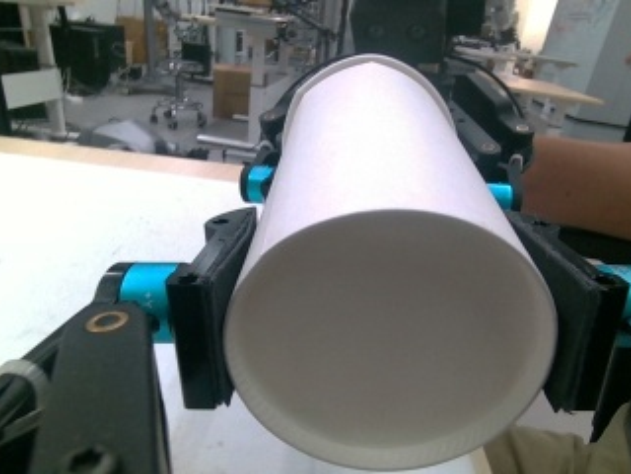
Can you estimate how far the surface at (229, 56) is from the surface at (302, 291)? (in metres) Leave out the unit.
5.226
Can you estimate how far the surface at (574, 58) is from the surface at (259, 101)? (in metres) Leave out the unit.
3.506
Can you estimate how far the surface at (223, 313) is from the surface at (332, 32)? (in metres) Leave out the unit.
1.677
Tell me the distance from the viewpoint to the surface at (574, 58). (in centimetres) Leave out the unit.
418.6
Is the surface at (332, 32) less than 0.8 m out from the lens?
Nope.
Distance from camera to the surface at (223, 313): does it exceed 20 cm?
Nope.
